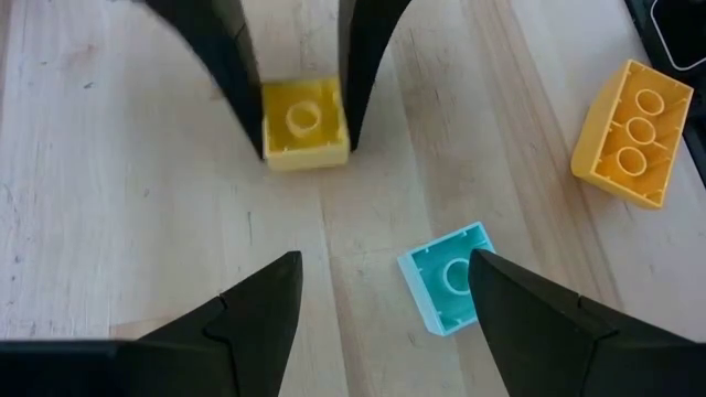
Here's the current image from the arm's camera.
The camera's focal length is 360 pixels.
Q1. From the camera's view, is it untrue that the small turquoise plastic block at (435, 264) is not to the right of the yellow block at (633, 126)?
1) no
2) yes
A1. 1

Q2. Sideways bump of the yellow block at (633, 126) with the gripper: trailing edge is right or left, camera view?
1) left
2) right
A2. 1

